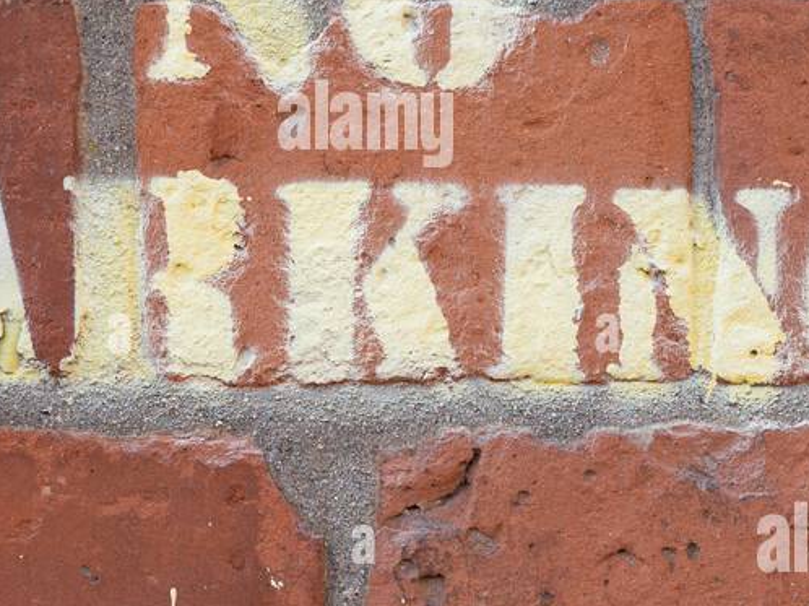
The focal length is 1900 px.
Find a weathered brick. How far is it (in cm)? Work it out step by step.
Pixel: (389, 229)
Endpoints: (148, 238), (694, 153)
Apparent size = sqrt((694 - 148)**2 + (238 - 153)**2) = 553 px
Actual size ~ 10.5 cm
Distance = focal length * actual size / apparent size = 1900 * 10.5 / 553 = 36.1 cm
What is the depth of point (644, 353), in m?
0.362
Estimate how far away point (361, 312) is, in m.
0.363
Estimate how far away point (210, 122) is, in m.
0.361
